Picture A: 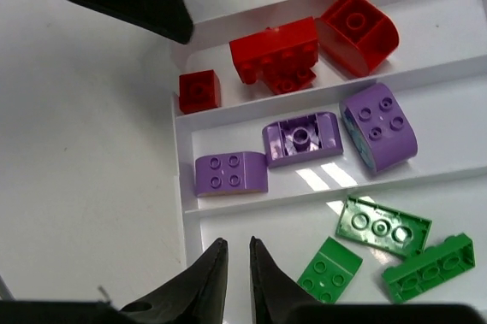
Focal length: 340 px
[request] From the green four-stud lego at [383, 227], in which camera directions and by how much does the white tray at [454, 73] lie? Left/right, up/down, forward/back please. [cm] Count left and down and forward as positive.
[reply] -5.9, -12.0, 0.4
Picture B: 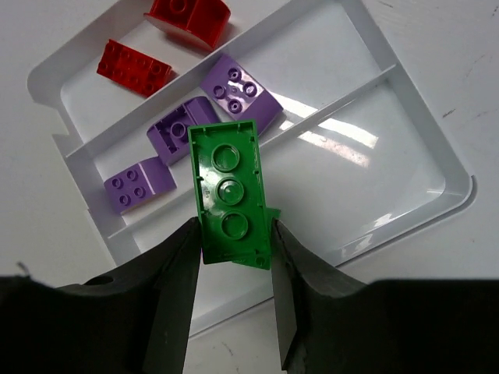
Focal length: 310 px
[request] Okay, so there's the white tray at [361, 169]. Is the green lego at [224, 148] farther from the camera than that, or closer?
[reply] closer
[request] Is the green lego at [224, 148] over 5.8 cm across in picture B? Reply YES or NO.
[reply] NO
